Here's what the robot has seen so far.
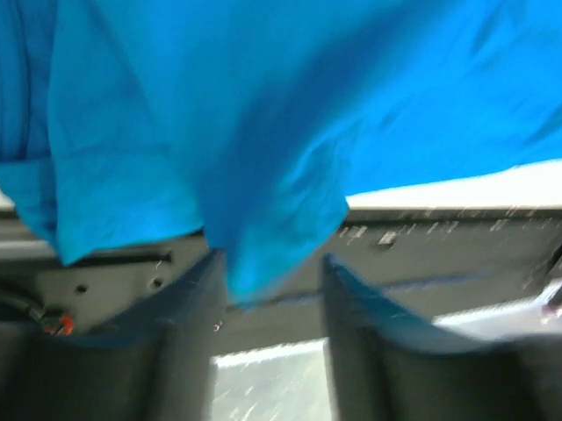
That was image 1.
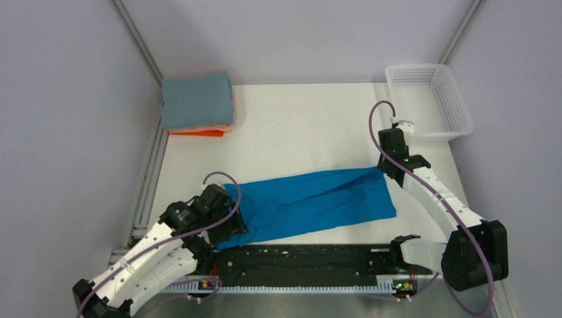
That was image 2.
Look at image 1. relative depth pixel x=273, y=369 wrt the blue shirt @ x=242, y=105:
5.4 inches.
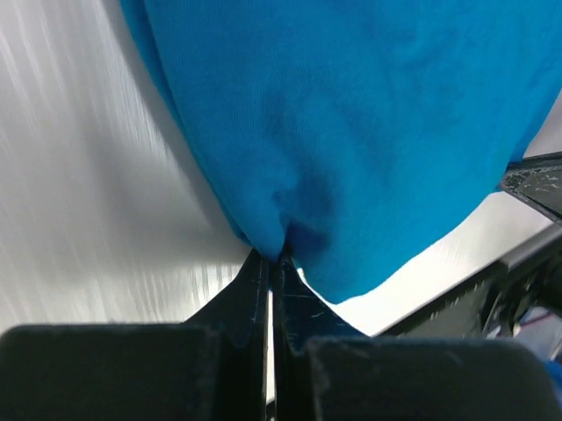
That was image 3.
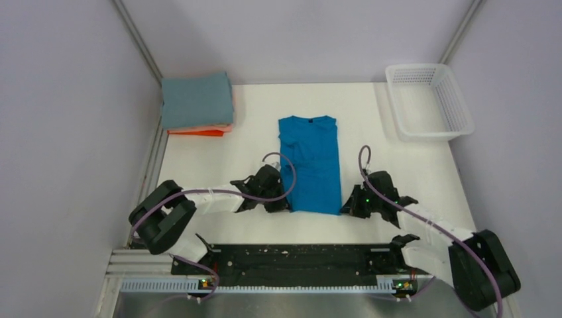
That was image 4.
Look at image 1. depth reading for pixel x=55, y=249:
7.2 inches.
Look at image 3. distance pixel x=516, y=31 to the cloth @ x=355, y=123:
3.9 inches.
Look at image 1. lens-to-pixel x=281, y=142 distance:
7.8 inches.
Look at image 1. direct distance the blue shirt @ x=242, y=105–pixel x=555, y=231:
14.5 inches.
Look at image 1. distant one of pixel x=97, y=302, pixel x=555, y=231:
Pixel x=555, y=231.
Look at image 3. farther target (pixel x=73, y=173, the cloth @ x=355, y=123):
The cloth @ x=355, y=123.
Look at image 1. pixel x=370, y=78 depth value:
7.7 inches.
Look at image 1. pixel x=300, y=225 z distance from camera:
8.5 inches.
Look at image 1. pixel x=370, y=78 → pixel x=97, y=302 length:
7.7 inches.
